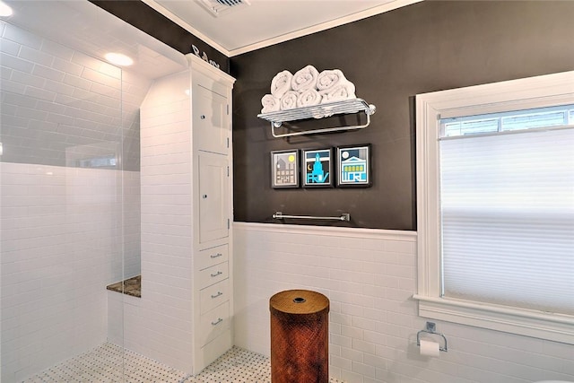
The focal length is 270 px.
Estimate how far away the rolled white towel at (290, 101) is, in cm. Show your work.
Opposite edges: (289, 90), (289, 109)
Actual size ≈ 13.1 cm
Size in the image = 109 − 90 = 19 px
Depth = focal length × actual size ÷ size in the image = 270 × 13.1 ÷ 19 = 186.2 cm
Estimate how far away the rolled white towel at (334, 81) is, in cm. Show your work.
Opposite edges: (317, 88), (349, 81)
Actual size ≈ 22.0 cm
Size in the image = √((349 − 317)² + (88 − 81)²) = 33 px
Depth = focal length × actual size ÷ size in the image = 270 × 22.0 ÷ 33 = 180.0 cm
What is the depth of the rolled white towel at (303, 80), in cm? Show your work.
Opposite edges: (292, 79), (317, 79)
Actual size ≈ 17.7 cm
Size in the image = 317 − 292 = 25 px
Depth = focal length × actual size ÷ size in the image = 270 × 17.7 ÷ 25 = 191.2 cm
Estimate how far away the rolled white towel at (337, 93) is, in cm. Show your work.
Opposite edges: (320, 94), (355, 88)
Actual size ≈ 23.3 cm
Size in the image = √((355 − 320)² + (94 − 88)²) = 36 px
Depth = focal length × actual size ÷ size in the image = 270 × 23.3 ÷ 36 = 174.8 cm
